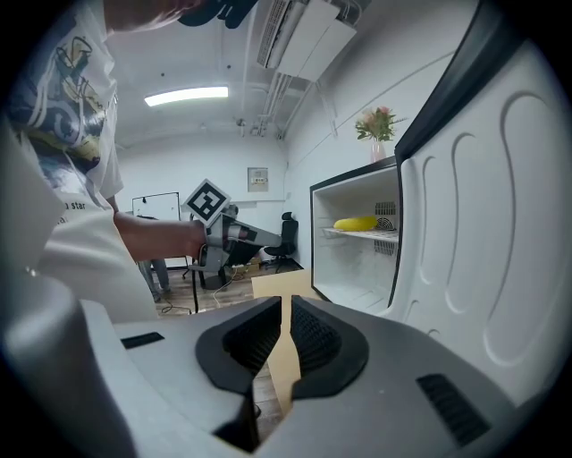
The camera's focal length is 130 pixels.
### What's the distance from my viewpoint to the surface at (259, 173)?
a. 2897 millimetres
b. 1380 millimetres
a

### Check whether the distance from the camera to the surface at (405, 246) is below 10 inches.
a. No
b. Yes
b

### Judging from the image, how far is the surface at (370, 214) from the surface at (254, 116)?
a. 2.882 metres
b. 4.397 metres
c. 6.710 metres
a

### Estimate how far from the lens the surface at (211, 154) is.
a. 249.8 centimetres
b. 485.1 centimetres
a

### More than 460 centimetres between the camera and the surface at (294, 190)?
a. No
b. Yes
a

